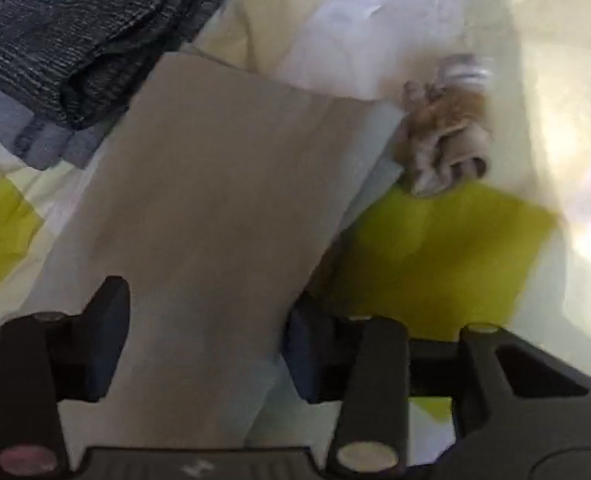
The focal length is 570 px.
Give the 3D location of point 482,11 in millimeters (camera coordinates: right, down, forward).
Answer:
(54, -60, 145)

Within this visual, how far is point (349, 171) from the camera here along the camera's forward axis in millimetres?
139

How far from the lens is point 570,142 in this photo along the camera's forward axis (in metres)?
0.122

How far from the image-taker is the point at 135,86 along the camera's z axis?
241 mm

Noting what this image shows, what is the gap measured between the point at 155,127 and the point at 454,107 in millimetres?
88

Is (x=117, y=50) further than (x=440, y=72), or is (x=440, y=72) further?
(x=117, y=50)

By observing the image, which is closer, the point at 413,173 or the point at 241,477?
the point at 241,477

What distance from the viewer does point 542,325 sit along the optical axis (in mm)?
119

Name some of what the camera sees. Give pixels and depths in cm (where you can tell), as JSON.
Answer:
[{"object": "small brown crumpled cloth", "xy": [445, 123], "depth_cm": 14.0}, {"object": "beige pants", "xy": [220, 177]}]

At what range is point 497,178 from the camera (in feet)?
0.440

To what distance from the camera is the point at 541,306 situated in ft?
0.394

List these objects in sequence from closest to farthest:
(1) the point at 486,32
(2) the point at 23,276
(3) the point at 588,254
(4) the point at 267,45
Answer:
(3) the point at 588,254
(1) the point at 486,32
(4) the point at 267,45
(2) the point at 23,276

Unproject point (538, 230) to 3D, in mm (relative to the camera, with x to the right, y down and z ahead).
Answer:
(56, -1, 125)

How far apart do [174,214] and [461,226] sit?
75mm

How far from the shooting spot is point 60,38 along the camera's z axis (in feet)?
0.731

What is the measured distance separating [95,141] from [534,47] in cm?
20.8

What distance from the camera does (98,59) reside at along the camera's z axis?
0.225 m

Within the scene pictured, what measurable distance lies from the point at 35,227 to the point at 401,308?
0.709 feet
